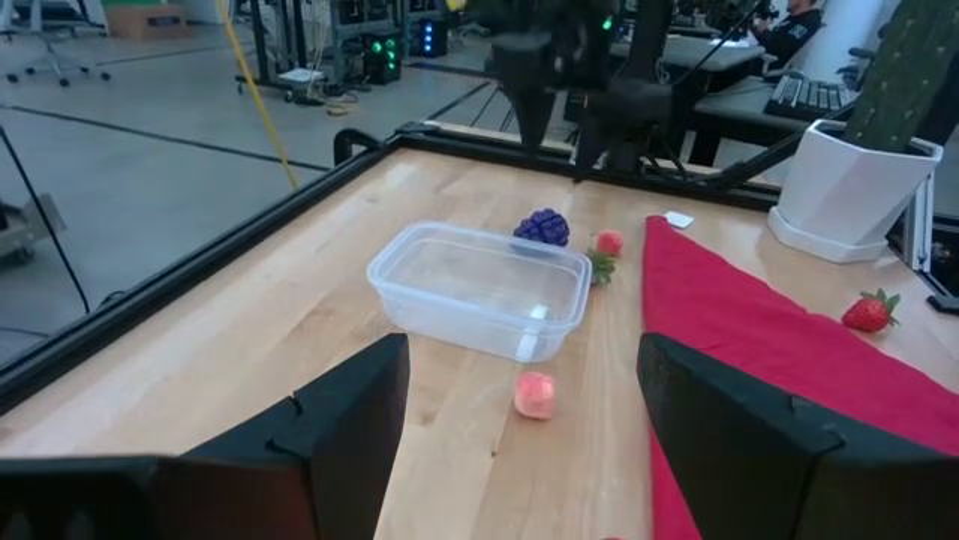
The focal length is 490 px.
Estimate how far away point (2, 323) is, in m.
1.615
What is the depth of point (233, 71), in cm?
468.4
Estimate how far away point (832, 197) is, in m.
0.558
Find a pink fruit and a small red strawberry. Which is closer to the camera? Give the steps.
Pink fruit: pixel (534, 398), depth: about 32.4 cm
Small red strawberry: pixel (866, 317), depth: about 45.8 cm
Comparison: 32.4 < 45.8
Closer: pink fruit
